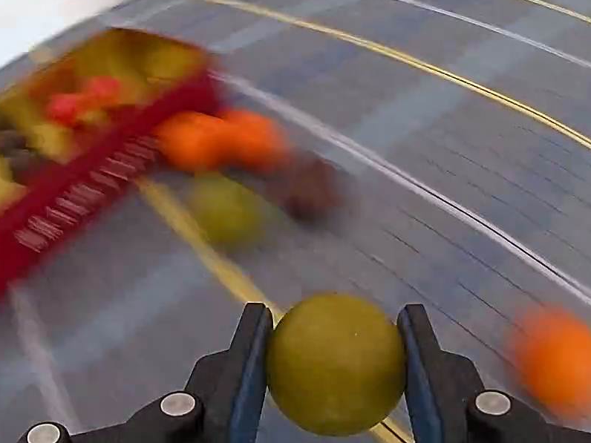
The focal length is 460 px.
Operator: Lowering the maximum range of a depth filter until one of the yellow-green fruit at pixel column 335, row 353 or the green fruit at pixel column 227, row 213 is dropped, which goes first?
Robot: the green fruit
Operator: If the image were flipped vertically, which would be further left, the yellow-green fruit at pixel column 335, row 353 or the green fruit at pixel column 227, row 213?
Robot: the green fruit
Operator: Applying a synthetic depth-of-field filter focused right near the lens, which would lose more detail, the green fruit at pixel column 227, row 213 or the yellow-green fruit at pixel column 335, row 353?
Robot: the green fruit
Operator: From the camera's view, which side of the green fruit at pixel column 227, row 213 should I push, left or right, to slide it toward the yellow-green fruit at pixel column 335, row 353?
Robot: left
